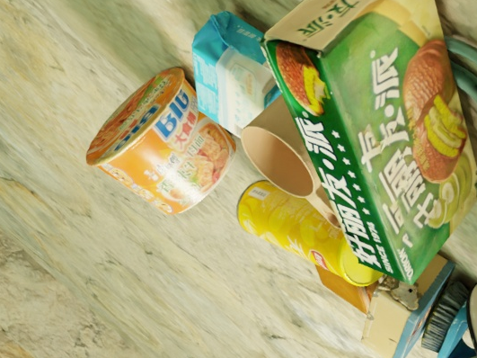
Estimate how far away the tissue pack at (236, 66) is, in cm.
80.8
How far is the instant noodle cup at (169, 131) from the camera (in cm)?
95.7
